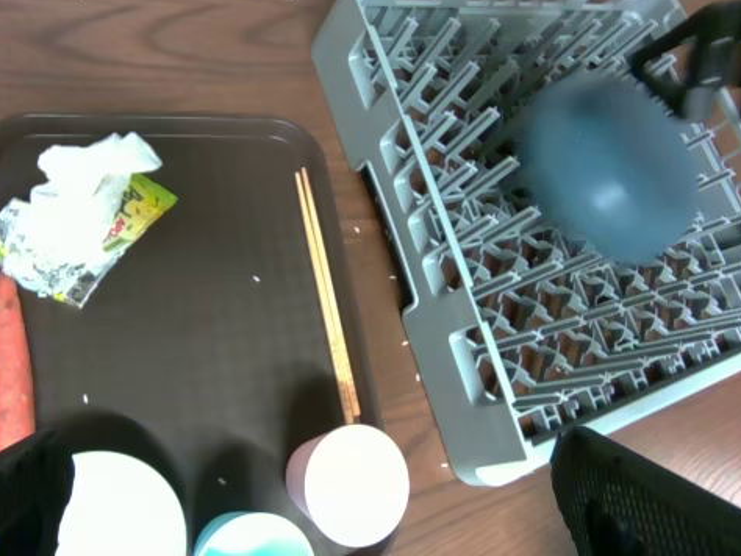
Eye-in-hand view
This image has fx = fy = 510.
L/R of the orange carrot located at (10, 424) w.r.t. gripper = left
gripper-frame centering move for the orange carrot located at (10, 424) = left by 20 centimetres, then down by 17 centimetres
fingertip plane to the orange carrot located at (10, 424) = 19 centimetres
